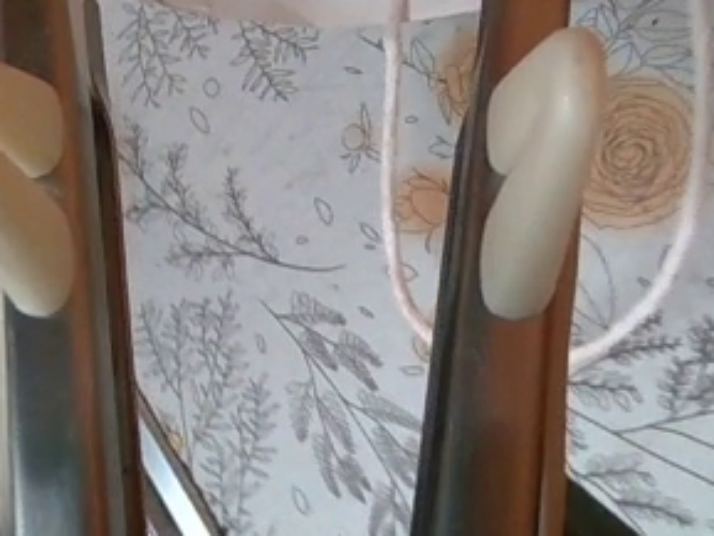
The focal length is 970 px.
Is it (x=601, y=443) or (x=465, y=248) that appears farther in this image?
(x=601, y=443)

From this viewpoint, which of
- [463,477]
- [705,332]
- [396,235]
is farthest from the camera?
[396,235]

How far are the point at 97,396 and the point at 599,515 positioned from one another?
0.04 meters

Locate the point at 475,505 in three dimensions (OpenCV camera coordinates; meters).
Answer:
(0.009, 0.018, 0.076)

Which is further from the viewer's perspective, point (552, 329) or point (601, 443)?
point (601, 443)

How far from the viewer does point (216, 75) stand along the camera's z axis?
30.6cm

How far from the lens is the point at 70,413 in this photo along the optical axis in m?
0.08

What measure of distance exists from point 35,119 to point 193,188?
9.07 inches

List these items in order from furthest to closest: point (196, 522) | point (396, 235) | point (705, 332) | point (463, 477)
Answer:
point (196, 522) > point (396, 235) > point (705, 332) > point (463, 477)

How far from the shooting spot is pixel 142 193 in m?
0.32

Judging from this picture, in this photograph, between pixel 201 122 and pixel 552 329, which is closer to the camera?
pixel 552 329

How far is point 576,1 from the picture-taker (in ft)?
0.84

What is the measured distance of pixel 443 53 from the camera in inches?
10.69

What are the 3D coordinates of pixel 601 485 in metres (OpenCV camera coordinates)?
(0.059, 0.053, 0.247)

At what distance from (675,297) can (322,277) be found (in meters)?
0.10

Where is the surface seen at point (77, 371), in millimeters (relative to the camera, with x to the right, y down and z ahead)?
(-23, 8, 77)

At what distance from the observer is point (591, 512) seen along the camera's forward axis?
84 millimetres

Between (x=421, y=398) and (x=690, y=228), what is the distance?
0.08 meters

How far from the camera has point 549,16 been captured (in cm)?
8.6

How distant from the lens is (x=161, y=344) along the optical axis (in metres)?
0.31

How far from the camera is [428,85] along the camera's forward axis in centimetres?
27.3

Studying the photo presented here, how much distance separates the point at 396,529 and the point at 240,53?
0.15 meters
